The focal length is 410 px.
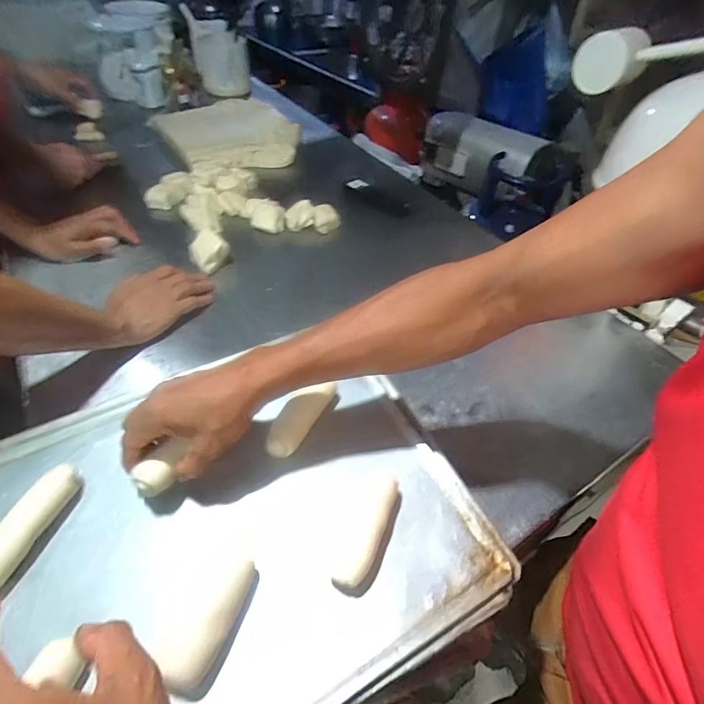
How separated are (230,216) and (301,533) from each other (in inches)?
25.84

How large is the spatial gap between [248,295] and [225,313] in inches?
2.45

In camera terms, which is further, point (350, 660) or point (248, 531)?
point (248, 531)

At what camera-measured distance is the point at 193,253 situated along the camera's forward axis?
27.57 inches

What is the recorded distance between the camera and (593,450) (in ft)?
1.715

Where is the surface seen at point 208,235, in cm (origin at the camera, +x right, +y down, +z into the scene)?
(-23.9, -19.4, 68.5)

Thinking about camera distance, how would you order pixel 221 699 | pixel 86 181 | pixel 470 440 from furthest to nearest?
pixel 86 181
pixel 470 440
pixel 221 699

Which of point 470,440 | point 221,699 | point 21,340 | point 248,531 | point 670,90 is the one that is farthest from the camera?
point 670,90

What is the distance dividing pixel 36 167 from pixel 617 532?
3.539 ft

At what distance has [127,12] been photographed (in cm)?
122.7

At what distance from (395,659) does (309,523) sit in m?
0.128

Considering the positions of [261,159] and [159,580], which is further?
[261,159]

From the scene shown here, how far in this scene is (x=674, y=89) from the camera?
0.669 meters

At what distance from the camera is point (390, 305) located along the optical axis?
1.160 ft

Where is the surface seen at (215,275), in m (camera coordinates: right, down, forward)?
(-0.237, -0.133, 0.714)

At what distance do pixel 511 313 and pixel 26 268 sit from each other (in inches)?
30.72

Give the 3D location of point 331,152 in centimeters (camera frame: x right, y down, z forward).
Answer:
(-5.2, -50.8, 104.5)

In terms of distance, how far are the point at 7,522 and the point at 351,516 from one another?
0.290 meters

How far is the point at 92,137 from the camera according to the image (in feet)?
3.366

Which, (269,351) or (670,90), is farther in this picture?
(670,90)

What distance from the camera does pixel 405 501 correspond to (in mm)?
397

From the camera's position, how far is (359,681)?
0.300 meters

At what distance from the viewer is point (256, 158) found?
1.002 meters
